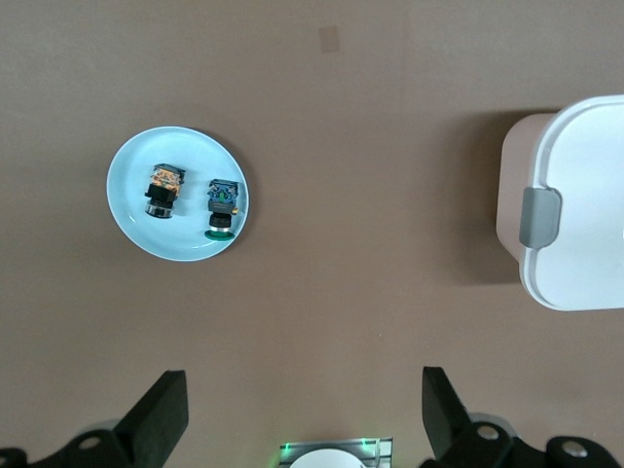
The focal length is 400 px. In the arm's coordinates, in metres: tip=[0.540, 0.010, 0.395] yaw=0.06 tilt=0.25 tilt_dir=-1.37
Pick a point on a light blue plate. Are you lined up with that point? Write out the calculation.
Light blue plate: pixel (175, 239)
Spot straight below the gripper: (313, 175)
Offset right in the picture ≈ -0.196 m
Offset up in the picture ≈ -0.084 m
Picture right, in the arm's axes = (cos(yaw), sin(yaw)) = (cos(0.06), sin(0.06)) = (0.998, 0.060)
Picture up, in the arm's axes = (-sin(yaw), cos(yaw)) = (-0.060, 0.998)
Move = offset right · picture right + offset up · picture up = -0.196 · (0.998, 0.060) + (-0.084) · (-0.060, 0.998) = (-0.191, -0.096) m
New position = tip + move = (0.540, 0.010) + (-0.191, -0.096) = (0.349, -0.086) m
Distance to move = √((-0.191)² + (-0.096)²) = 0.214 m
Lined up (within 0.02 m)? 0.214 ≥ 0.02, so no
